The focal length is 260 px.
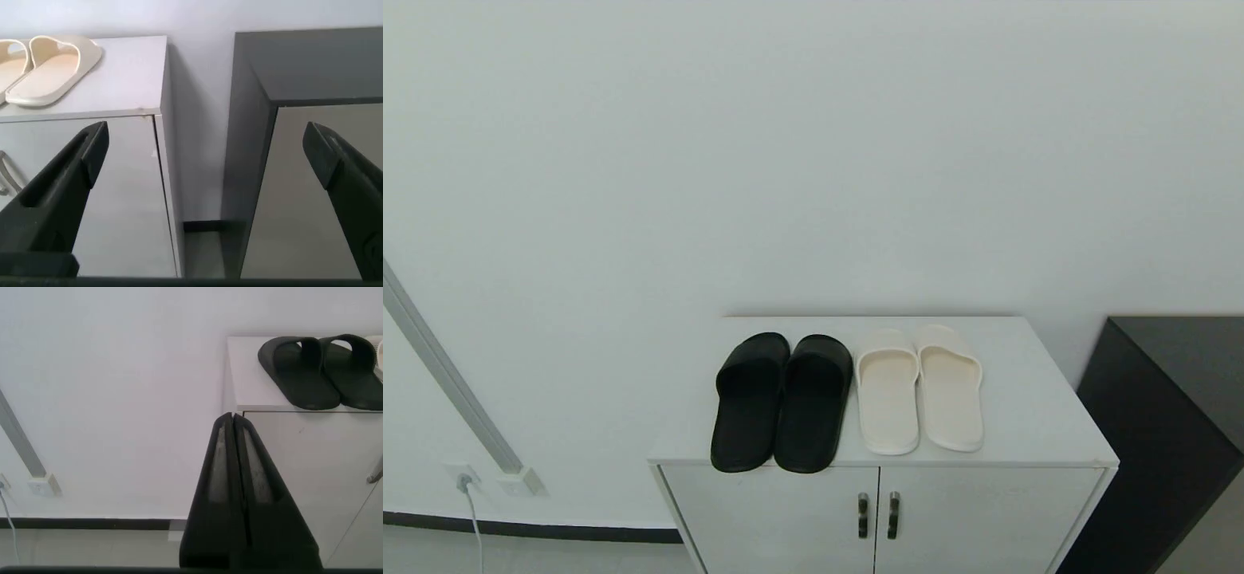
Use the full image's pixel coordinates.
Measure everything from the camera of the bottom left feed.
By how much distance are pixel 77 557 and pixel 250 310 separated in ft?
2.994

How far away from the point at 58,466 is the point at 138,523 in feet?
1.079

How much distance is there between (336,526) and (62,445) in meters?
0.688

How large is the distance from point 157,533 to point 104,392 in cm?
55.7

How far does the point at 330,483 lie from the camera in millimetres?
398

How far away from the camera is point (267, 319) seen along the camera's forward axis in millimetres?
509

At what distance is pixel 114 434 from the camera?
685mm

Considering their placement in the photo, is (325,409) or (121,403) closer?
(325,409)

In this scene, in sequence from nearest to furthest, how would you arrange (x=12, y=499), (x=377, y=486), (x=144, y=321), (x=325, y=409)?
1. (x=325, y=409)
2. (x=377, y=486)
3. (x=144, y=321)
4. (x=12, y=499)

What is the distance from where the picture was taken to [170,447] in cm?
70.5

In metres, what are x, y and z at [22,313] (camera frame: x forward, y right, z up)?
(0.518, -0.323, 0.224)

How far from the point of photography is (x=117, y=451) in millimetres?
721

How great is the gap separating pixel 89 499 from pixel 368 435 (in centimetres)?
80.6

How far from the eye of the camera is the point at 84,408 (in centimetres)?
64.1

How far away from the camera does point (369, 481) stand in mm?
385

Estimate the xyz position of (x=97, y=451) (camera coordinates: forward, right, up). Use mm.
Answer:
(725, -255, -58)

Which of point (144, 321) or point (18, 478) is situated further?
point (18, 478)

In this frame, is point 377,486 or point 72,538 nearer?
point 377,486

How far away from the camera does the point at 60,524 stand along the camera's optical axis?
36.58 inches

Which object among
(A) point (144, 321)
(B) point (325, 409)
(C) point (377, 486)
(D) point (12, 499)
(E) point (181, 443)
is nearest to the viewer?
(B) point (325, 409)

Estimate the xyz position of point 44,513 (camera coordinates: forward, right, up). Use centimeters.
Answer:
(90.6, -49.9, -28.4)

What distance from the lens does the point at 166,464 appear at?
29.37 inches

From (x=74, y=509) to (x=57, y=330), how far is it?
596 mm
